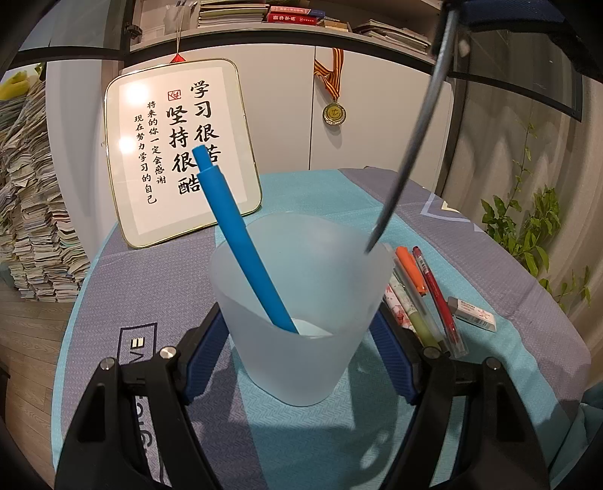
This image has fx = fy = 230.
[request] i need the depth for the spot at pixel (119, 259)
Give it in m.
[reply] 0.212 m
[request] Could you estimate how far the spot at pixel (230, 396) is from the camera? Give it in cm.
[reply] 12.1 cm
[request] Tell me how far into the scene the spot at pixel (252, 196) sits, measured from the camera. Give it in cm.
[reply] 29.8 cm
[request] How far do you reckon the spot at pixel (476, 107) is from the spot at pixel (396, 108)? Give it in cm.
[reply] 37.1 cm
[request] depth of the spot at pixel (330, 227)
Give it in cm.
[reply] 12.3 cm
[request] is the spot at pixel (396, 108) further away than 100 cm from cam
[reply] no
